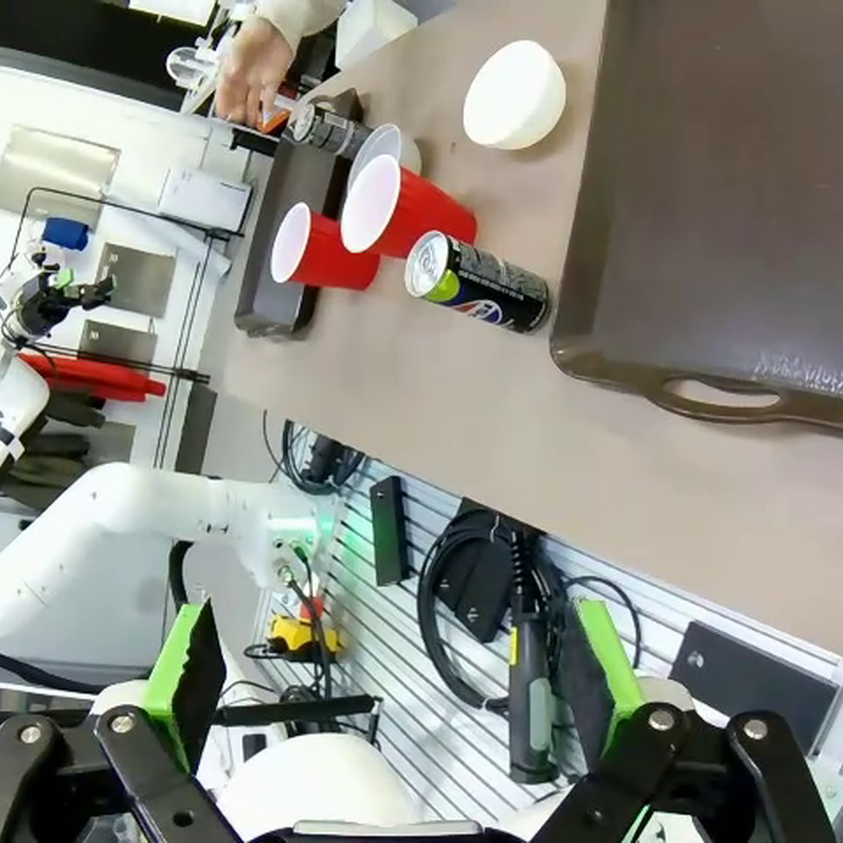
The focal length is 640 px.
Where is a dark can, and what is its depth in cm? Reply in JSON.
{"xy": [452, 273], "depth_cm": 45.0}
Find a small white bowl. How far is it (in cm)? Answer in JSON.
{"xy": [518, 92], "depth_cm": 50.7}
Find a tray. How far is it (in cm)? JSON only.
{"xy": [749, 253], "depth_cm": 35.3}
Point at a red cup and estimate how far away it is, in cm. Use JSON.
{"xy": [394, 206], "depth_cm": 54.1}
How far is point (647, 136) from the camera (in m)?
0.431
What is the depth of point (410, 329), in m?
0.678
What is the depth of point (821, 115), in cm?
30.3
